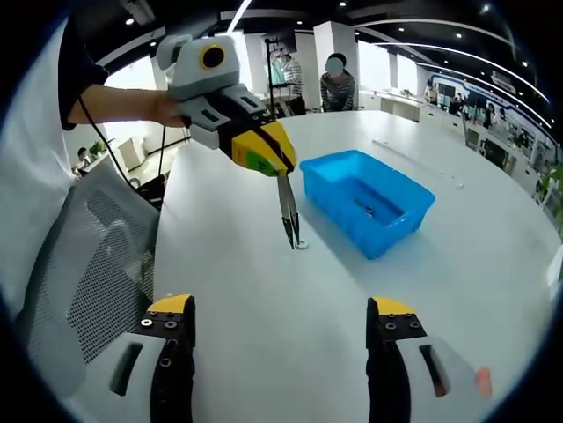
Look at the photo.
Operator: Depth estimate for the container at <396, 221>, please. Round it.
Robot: 0.15 m
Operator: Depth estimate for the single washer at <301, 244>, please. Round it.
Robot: 0.22 m
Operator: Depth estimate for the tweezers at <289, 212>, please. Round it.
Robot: 0.17 m
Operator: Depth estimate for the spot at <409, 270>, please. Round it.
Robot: 0.17 m
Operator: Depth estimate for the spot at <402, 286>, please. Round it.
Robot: 0.15 m
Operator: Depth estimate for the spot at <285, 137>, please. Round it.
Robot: 0.15 m
